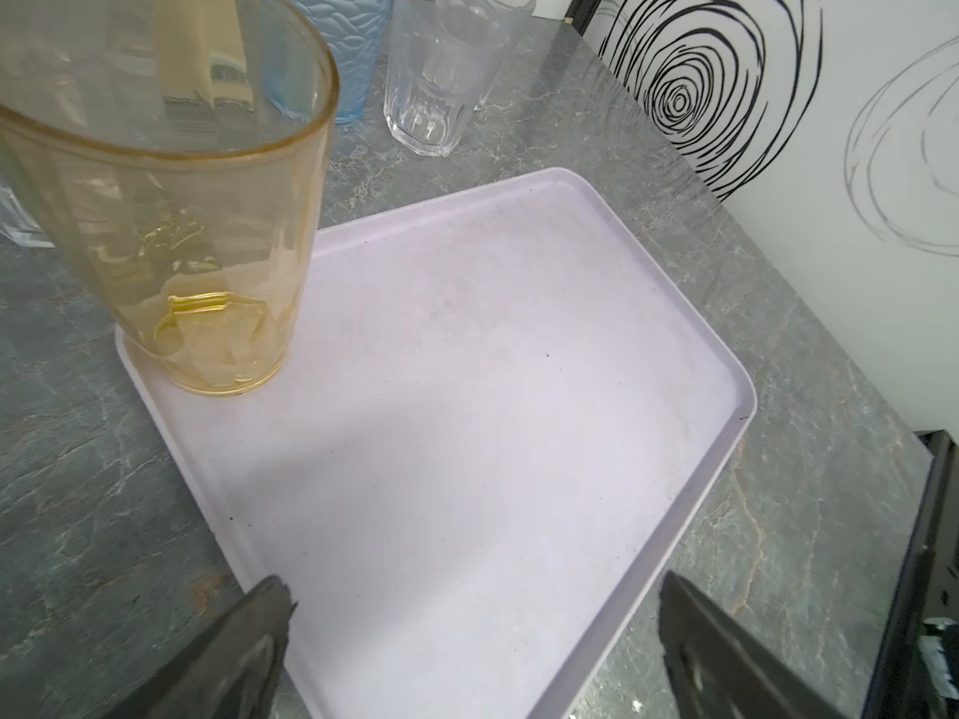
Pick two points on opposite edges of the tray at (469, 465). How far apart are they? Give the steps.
Real size ≈ 27.7 cm
Opposite edges: (357, 220), (593, 671)
Apparent size = sqrt((593 - 357)^2 + (671 - 220)^2) = 509 px
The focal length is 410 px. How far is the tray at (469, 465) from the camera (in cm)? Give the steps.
Depth = focal length * real size / apparent size = 410 * 27.7 / 509 = 22.3 cm
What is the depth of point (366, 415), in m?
0.221
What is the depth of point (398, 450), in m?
0.220
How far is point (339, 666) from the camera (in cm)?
17.0
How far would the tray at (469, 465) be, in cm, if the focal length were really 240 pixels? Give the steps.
Depth = focal length * real size / apparent size = 240 * 27.7 / 509 = 13.1 cm
